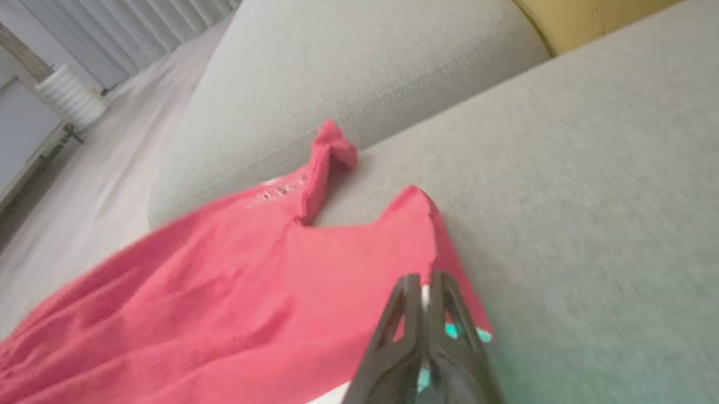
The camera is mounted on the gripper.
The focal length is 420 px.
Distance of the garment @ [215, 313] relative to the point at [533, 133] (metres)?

0.209 metres

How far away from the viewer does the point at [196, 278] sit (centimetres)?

28.2 centimetres

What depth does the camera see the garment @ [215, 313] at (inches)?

9.6 inches

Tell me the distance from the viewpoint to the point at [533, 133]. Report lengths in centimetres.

23.9 centimetres

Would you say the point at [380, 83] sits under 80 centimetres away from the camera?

yes

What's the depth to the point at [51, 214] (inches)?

85.8 inches

